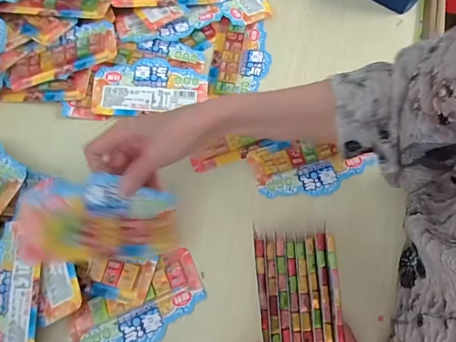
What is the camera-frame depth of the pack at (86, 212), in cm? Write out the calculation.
Opposite edges: (15, 220), (174, 215)
Real size across the line of sight ≈ 15.4 cm
Apparent size = √((174 − 15)² + (220 − 215)²) = 159 px
Focal length ≈ 380 px
Depth = focal length × real size / apparent size = 380 × 15.4 / 159 = 36.8 cm
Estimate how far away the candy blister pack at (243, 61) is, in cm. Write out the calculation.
Opposite edges: (225, 18), (225, 94)
Real size across the line of sight ≈ 10.3 cm
Apparent size = 94 − 18 = 76 px
Depth = focal length × real size / apparent size = 380 × 10.3 / 76 = 51.5 cm
